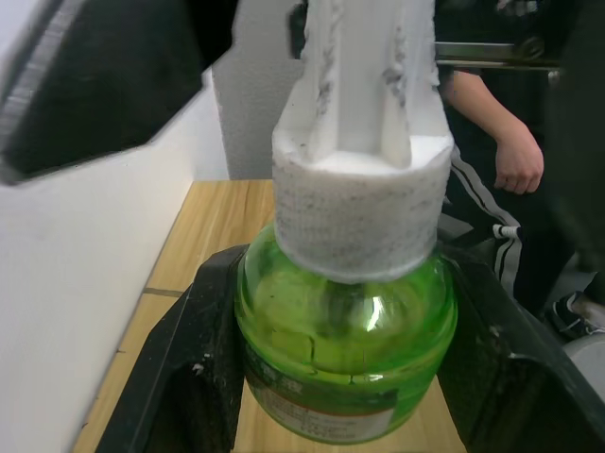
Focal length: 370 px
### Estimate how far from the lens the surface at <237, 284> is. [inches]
approximately 2.7 in

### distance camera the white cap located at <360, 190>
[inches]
approximately 2.0 in

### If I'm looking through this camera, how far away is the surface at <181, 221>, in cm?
approximately 48.1 cm

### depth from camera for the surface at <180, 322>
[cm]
approximately 6.2 cm

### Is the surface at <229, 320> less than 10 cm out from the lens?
yep

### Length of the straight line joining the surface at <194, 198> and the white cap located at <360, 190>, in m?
approximately 0.500 m

